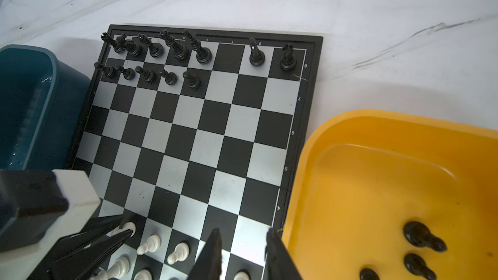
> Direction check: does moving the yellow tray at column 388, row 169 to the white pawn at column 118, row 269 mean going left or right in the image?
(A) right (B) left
B
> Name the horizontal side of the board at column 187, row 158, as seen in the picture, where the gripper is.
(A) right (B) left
A
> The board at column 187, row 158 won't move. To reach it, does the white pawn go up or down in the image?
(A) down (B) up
B
